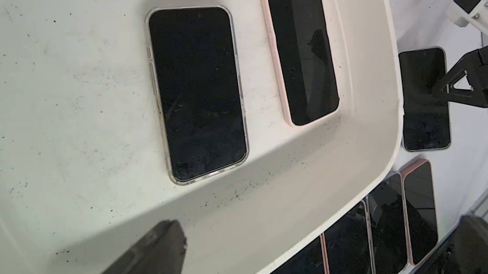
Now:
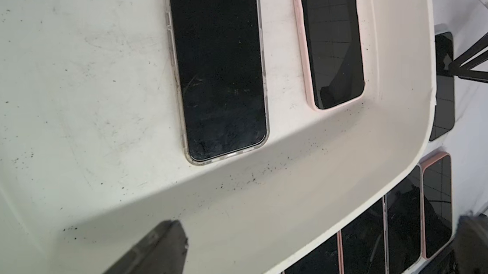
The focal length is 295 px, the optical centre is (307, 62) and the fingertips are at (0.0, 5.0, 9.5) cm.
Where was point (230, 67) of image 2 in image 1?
[209, 92]
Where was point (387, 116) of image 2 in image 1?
[363, 128]
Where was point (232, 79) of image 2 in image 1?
[211, 103]
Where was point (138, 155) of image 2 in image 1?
[125, 179]
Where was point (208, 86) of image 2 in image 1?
[189, 111]
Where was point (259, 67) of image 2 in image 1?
[236, 90]
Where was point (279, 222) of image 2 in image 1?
[259, 234]
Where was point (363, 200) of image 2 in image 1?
[339, 208]
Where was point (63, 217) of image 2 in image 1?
[56, 241]
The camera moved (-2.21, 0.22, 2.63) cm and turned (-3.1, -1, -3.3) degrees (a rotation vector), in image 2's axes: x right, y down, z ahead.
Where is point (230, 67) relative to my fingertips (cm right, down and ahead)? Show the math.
Match in image 1: (209, 92)
Lens distortion: small
With the camera's turn undone = (209, 92) rotated by (3.1, 1, 3.3) degrees = (214, 70)
Shift in x = 214 - 230 = -16 px
Pixels from centre = 214 - 307 = -93 px
Depth = (focal length * move right - pixels from centre * move ahead) / shift = (295 * (-2.21) - (-93) * 2.63) / (-16) = (-651.95 - (-244.59)) / (-16) = -407.36 / (-16) = 25.5 cm
Right of the camera = (x - centre x) * depth / focal length = (230 - 307) * 25.5 / 295 = -6.7 cm
Down from the camera = (y - centre y) * depth / focal length = (67 - 62) * 25.5 / 295 = 0.4 cm
From the fingertips = (right, down, depth) - fingertips = (-6.7, 0.4, 25.5) - (0.0, 5.0, 9.5) = (-6.7, -4.6, 16.0) cm
Would the fingertips close on that exact spot? no
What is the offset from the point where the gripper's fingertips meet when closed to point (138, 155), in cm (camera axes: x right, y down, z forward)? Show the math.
Match in image 1: (125, 179)
Lens distortion: small
With the camera's turn undone = (125, 179) rotated by (3.1, 1, 3.3) degrees = (130, 150)
Shift in x = 130 - 138 = -8 px, too small to triangulate
Estimated depth: about 22.9 cm
Right of the camera: about -13.2 cm
Down from the camera: about 6.8 cm
From the fingertips = (right, down, depth) - fingertips = (-13.2, 6.8, 22.9) - (0.0, 5.0, 9.5) = (-13.2, 1.8, 13.4) cm
Would the fingertips close on that exact spot? no
